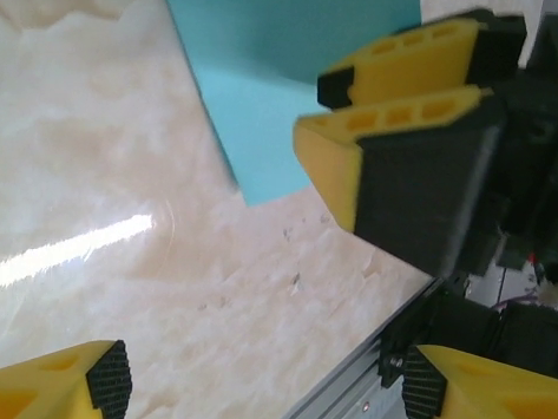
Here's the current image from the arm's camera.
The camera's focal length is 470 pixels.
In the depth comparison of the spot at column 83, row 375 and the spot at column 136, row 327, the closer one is the spot at column 83, row 375.
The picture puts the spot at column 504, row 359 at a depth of 0.42 m.
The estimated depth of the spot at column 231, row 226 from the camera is 0.24 m.
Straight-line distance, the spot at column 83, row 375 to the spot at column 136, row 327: 0.14 m.
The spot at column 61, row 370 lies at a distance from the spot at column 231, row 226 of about 0.16 m.
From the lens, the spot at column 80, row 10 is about 0.15 m away.
